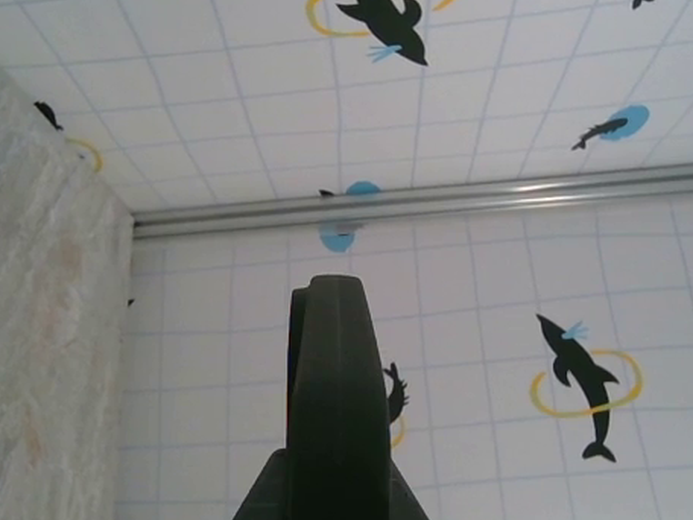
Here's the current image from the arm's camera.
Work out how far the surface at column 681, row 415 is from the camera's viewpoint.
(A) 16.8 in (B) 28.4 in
B
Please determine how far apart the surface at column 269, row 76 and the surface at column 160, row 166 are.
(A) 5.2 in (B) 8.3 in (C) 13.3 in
B
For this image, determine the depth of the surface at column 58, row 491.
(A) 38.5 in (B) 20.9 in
B
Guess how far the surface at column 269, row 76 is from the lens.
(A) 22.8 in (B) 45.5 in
A
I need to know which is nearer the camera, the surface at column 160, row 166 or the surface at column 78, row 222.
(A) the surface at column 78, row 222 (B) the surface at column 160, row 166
A
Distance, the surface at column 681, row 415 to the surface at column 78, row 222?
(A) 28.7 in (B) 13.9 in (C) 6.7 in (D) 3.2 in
A
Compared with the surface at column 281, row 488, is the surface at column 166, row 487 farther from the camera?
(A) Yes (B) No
A
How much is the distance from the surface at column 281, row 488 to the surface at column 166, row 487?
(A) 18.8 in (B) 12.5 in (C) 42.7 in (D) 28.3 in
D
